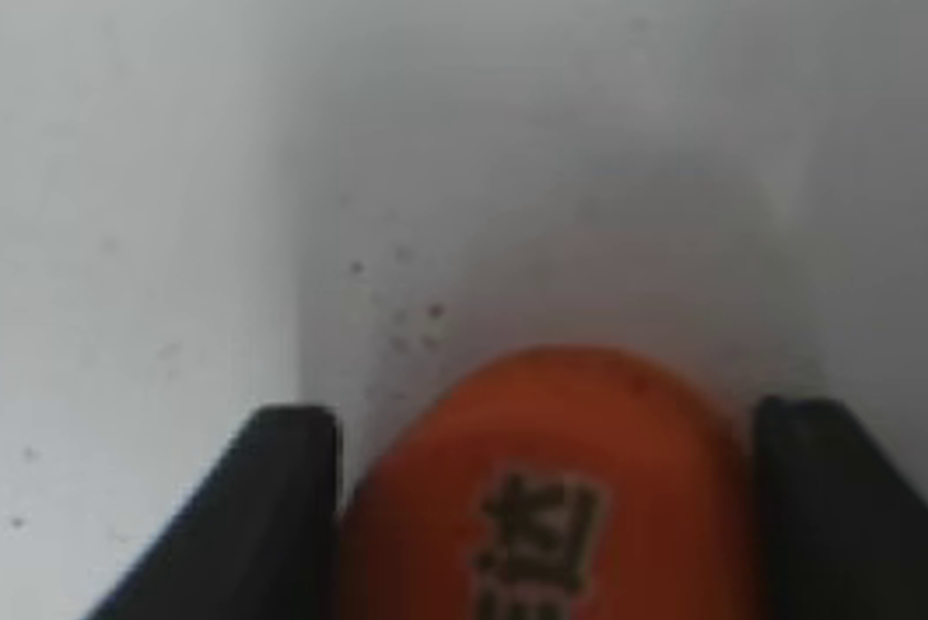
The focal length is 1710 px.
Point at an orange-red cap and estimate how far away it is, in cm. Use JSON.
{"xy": [548, 593], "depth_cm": 10.6}
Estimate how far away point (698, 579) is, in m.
0.106
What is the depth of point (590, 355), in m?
0.120
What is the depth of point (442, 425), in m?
0.110
